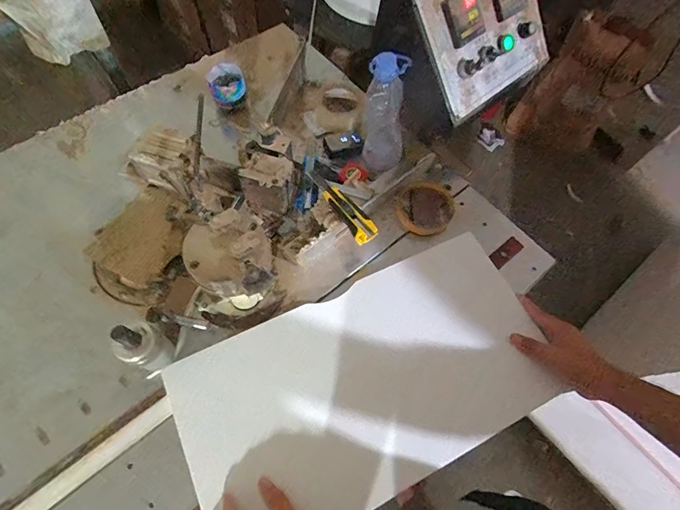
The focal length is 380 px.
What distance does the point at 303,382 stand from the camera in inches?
22.19

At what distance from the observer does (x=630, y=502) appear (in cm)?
105.5

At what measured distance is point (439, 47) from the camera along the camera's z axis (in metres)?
0.628

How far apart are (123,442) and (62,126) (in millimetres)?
631

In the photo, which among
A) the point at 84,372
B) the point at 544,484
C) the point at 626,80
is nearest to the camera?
the point at 84,372

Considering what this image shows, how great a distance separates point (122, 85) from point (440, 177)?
1170mm

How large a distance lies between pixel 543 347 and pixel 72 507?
70.4 cm

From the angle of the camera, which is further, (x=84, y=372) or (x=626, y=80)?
(x=626, y=80)

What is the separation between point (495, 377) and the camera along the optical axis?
60.3cm

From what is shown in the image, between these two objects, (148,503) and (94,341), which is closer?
(148,503)

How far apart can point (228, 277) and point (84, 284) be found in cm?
31.8

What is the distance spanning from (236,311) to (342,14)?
2.907 feet

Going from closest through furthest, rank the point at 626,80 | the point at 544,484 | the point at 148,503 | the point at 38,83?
the point at 148,503
the point at 544,484
the point at 626,80
the point at 38,83

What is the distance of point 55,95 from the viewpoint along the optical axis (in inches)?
77.22

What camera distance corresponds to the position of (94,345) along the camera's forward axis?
607mm

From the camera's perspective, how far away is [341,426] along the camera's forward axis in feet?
1.810

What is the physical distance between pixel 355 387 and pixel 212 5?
73.93 inches

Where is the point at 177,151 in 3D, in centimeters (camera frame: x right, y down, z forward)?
(-29.2, -18.5, 68.7)

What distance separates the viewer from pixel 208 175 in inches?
27.42

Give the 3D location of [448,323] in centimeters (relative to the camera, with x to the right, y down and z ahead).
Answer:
(17.9, 11.2, 63.2)

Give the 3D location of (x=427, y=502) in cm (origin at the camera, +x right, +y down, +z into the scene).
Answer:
(26.3, 74.6, 115.9)

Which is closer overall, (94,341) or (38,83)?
(94,341)

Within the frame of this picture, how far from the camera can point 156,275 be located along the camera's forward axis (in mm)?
650
